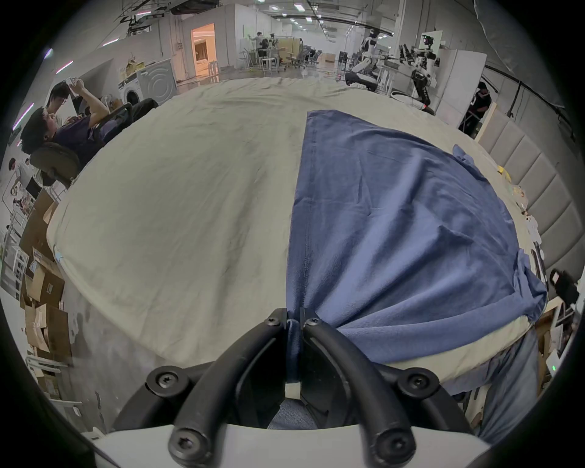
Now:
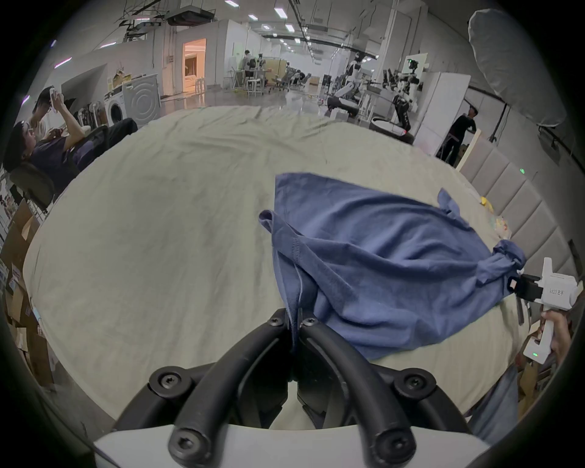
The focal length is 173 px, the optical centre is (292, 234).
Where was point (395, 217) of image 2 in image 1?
[411, 151]
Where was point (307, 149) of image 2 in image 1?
[329, 104]
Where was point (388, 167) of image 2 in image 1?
[404, 123]
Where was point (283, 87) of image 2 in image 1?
[298, 64]
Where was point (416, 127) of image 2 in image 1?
[437, 103]
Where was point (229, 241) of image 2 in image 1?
[267, 154]
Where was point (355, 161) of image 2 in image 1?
[373, 114]
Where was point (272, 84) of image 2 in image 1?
[287, 63]
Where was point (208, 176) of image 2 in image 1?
[243, 120]
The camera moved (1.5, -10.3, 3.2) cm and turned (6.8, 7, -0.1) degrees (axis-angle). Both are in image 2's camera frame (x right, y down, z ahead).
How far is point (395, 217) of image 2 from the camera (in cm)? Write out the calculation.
Same point in image 1: (411, 151)
Lens distortion: too large to triangulate
Estimated depth ~ 28.8 cm
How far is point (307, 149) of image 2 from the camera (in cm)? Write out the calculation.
Same point in image 1: (329, 104)
Lens distortion: too large to triangulate
Estimated depth ~ 43.2 cm
